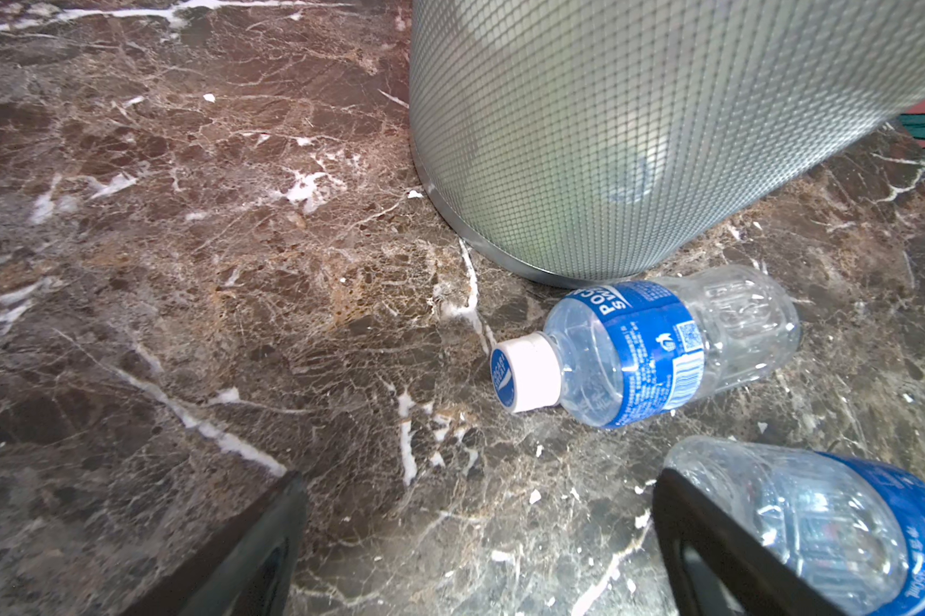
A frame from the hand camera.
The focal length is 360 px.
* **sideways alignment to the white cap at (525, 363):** 22 mm right
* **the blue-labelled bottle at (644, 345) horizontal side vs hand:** right
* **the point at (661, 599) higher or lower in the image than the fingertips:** lower
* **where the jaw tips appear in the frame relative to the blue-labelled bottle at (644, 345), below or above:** below
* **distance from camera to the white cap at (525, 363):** 155 mm
